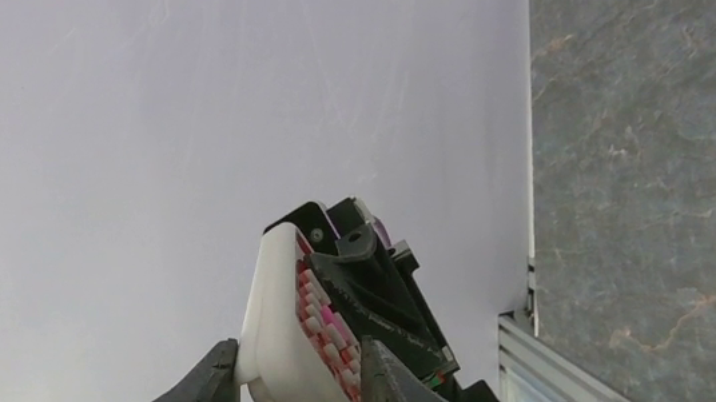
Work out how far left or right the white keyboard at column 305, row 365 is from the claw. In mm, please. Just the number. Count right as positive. +1
